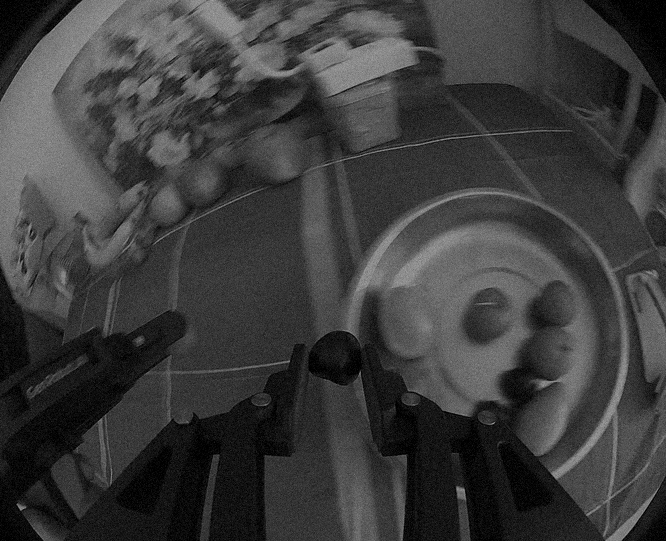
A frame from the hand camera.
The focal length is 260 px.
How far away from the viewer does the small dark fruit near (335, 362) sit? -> 11.6 centimetres
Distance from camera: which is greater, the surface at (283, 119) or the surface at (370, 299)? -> The surface at (283, 119)
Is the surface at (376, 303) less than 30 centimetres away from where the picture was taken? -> Yep
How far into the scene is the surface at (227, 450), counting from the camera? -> 5.4 centimetres
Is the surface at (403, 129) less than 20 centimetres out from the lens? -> Nope
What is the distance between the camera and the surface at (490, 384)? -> 14.9 centimetres
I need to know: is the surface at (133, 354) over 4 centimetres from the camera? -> Yep
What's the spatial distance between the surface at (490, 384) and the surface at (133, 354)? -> 22.3 centimetres
